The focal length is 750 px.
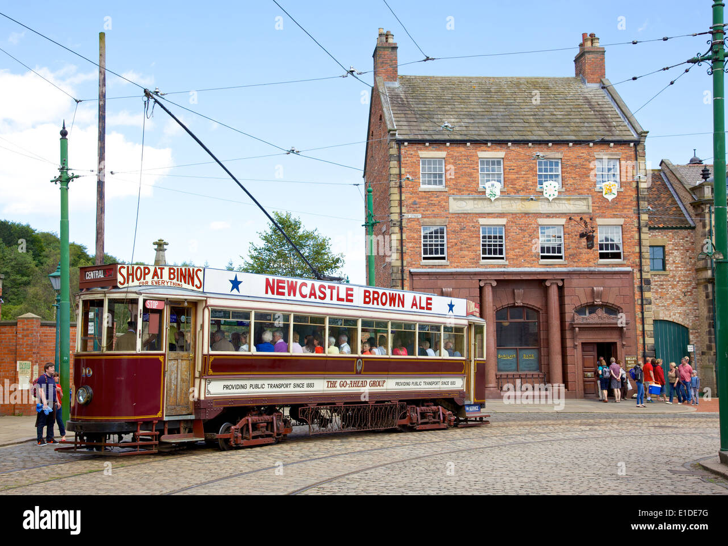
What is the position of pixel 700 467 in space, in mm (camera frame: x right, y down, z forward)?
(5137, 2970, 11482)

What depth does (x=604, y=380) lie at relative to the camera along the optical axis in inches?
1076

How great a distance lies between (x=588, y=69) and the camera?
3389 centimetres

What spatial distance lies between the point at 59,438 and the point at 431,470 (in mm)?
8821

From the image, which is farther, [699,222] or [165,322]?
[699,222]

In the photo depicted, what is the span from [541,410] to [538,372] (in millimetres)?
5144

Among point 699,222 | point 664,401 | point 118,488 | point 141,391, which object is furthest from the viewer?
point 699,222

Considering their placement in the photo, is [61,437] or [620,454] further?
[61,437]

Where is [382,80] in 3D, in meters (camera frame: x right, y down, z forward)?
(0.81, -8.30, 32.40)

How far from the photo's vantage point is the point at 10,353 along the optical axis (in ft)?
71.1

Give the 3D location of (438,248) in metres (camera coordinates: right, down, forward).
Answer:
(2.87, -0.94, 29.10)

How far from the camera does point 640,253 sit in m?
29.7

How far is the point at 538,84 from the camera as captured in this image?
33797 millimetres

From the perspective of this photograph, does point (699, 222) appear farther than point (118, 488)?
Yes

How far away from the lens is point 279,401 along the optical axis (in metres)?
14.3

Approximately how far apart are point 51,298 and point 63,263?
151ft

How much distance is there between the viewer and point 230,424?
1357cm

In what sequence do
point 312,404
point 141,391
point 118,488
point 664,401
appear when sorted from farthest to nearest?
1. point 664,401
2. point 312,404
3. point 141,391
4. point 118,488

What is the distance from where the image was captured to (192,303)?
1322cm

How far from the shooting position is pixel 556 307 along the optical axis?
95.8 feet

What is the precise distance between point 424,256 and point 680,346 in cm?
1261

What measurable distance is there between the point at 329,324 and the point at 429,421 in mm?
4204
